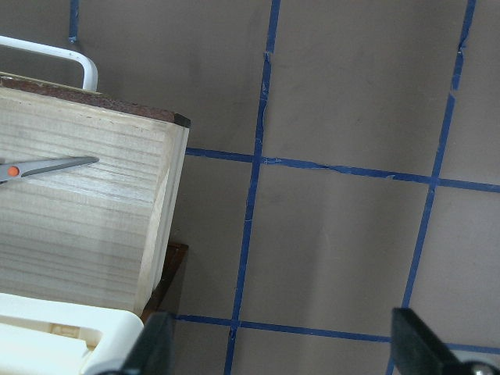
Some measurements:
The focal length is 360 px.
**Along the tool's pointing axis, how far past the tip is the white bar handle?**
17.2 cm

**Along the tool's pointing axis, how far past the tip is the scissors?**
20.8 cm

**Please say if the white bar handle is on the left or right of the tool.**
left

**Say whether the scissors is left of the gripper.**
yes

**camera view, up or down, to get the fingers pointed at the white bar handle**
up

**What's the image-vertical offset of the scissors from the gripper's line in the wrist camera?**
5.3 cm up

